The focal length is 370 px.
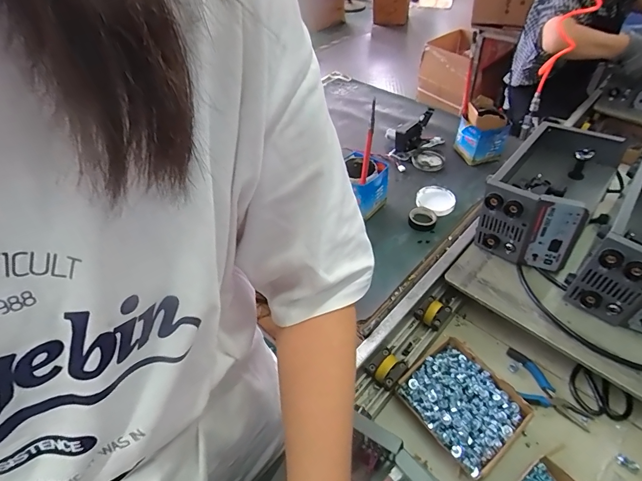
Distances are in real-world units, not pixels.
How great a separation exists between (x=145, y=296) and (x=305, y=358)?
0.153 m

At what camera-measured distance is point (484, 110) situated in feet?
2.744

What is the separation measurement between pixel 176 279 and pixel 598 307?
65.8cm

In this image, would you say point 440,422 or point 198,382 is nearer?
point 198,382

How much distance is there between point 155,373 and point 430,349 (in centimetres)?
51.8

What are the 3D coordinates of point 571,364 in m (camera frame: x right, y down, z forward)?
(0.443, 0.219, 0.606)

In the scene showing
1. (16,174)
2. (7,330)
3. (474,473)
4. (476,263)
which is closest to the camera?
(16,174)

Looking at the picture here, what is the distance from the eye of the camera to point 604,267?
52.6 centimetres

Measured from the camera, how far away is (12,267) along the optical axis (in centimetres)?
17.2

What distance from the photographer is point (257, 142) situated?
221mm

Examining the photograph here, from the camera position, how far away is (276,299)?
0.320 meters

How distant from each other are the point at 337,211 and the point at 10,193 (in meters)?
0.196

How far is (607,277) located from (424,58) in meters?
2.008

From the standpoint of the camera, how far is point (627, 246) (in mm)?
503

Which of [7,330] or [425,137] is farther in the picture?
[425,137]

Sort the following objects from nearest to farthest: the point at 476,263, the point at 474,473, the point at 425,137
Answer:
the point at 474,473, the point at 476,263, the point at 425,137

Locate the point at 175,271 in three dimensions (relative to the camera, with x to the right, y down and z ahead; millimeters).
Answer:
(-80, 17, 215)

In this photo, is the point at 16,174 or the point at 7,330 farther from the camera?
the point at 7,330

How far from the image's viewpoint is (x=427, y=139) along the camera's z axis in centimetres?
98.8

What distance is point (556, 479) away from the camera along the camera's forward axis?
493 millimetres

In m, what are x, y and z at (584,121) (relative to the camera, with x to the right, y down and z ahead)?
(0.828, -0.375, 1.076)

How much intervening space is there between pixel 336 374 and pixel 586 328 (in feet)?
1.701

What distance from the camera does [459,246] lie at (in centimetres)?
74.1
